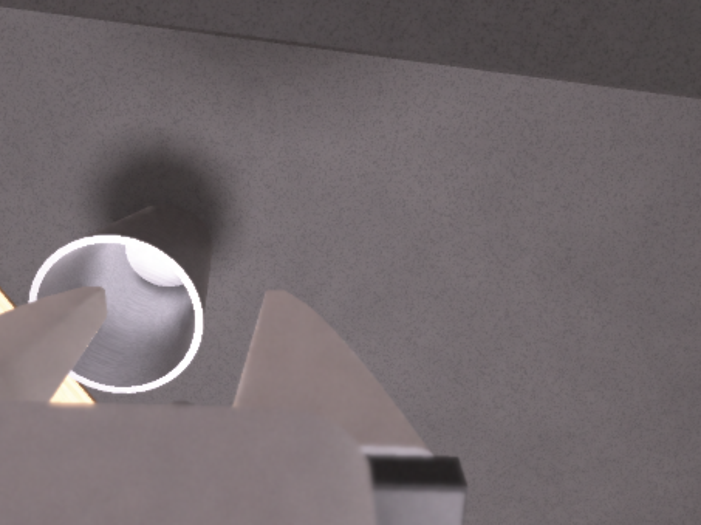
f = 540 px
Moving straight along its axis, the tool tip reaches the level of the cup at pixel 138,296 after 145 mm.
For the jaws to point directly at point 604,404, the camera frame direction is down.
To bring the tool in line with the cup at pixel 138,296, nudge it left.
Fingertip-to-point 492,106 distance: 212 mm.
